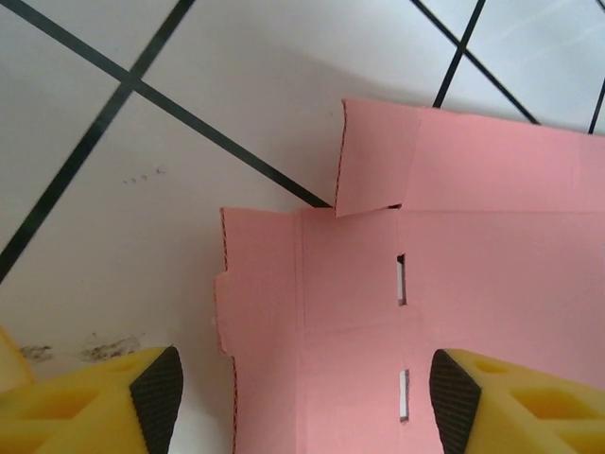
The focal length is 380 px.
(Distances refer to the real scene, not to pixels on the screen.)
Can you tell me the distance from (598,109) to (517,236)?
0.104 metres

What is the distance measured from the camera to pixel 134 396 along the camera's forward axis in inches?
2.80

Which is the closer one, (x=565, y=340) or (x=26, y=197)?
(x=26, y=197)

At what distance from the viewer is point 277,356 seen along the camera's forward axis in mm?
124

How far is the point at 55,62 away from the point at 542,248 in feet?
0.701

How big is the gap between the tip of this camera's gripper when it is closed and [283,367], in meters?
0.035

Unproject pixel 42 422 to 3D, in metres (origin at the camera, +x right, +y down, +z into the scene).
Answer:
(-0.041, 0.031, 0.059)

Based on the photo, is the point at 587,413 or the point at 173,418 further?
the point at 173,418

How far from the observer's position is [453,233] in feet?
0.528

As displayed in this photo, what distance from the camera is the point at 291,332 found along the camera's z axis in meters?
0.127

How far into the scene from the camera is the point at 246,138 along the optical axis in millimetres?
124

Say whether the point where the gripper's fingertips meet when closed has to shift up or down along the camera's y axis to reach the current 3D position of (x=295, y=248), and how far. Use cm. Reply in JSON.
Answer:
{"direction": "up", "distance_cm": 2.8}

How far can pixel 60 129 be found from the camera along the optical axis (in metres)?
0.102

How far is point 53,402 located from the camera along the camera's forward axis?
2.74 inches

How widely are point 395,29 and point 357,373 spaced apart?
0.449ft

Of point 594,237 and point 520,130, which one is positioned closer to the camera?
point 520,130

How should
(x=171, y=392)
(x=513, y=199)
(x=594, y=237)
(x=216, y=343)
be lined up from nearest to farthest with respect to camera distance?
(x=171, y=392)
(x=216, y=343)
(x=513, y=199)
(x=594, y=237)

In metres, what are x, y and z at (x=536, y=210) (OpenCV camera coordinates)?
(0.118, -0.009, 0.185)

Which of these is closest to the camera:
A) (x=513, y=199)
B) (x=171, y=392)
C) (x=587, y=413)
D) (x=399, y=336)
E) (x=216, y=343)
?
(x=587, y=413)

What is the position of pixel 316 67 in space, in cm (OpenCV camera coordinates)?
(0.6, -5.9, 13.6)

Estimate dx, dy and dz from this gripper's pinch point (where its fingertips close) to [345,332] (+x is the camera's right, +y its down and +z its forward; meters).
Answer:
(0.015, 0.003, 0.042)

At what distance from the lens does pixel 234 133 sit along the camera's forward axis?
12.2 centimetres

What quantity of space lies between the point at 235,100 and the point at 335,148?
0.039m

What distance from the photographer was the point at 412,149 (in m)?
0.151

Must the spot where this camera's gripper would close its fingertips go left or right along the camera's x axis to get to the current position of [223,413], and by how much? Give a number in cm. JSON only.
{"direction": "left", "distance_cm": 2.6}

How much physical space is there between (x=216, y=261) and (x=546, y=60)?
0.199 metres

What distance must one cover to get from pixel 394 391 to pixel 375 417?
12mm
